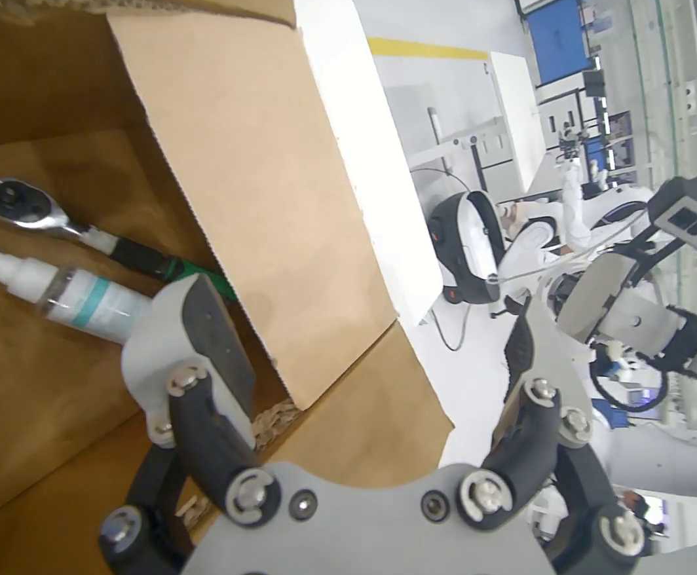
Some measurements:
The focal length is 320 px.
### Which one is farther, camera-wise: the spot at (633,126) or the spot at (342,304)?
the spot at (633,126)

### Find how much deeper the spot at (332,259) is than the spot at (580,440) in this image. (Unit: millimeters)
156 millimetres

### Now determine: the spot at (407,417) or the spot at (419,270), which is farther from the camera?
the spot at (419,270)

